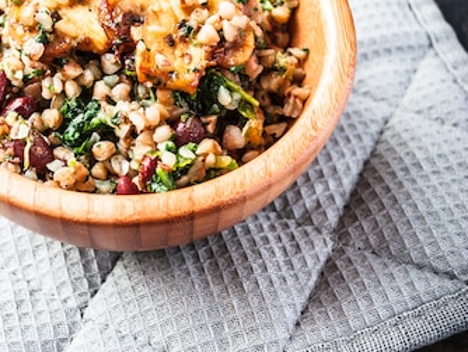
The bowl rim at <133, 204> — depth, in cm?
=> 38.1 centimeters
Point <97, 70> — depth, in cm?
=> 41.5 centimeters
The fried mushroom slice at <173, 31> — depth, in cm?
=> 40.5 centimeters
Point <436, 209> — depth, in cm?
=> 44.1 centimeters
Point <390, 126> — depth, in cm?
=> 46.7 centimeters
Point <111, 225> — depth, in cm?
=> 38.1 centimeters
